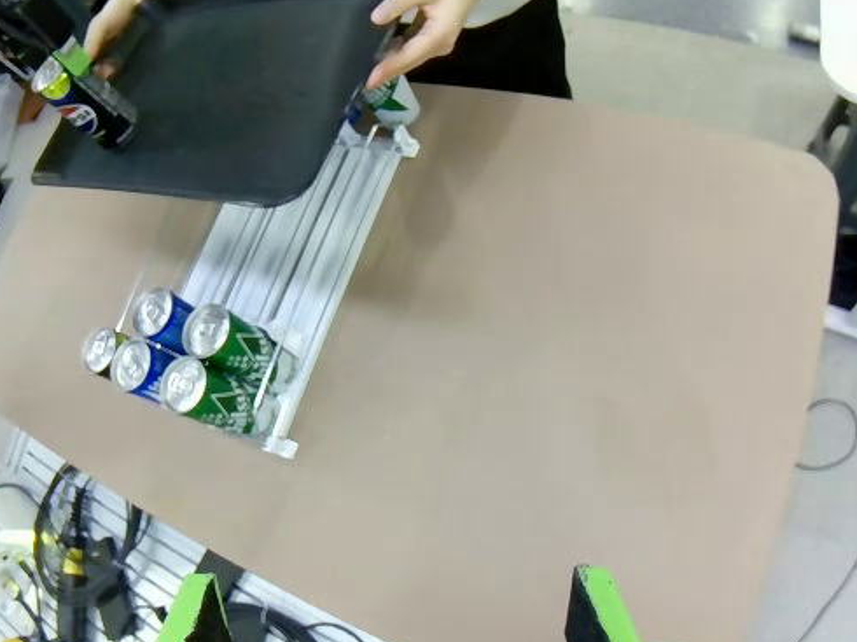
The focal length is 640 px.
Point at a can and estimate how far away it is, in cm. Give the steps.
Pixel: (219, 399)
Edges: (206, 422), (228, 377)
Span in the image = sqrt((228 - 206)^2 + (422 - 377)^2) = 50 px
Real span: about 4.6 cm
Distance = focal length * real span / span in the image = 640 * 4.6 / 50 = 58.9 cm
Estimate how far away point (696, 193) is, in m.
0.575
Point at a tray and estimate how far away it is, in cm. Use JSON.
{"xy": [242, 76], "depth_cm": 54.2}
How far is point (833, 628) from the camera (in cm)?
115.3
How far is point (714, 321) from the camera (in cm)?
54.0
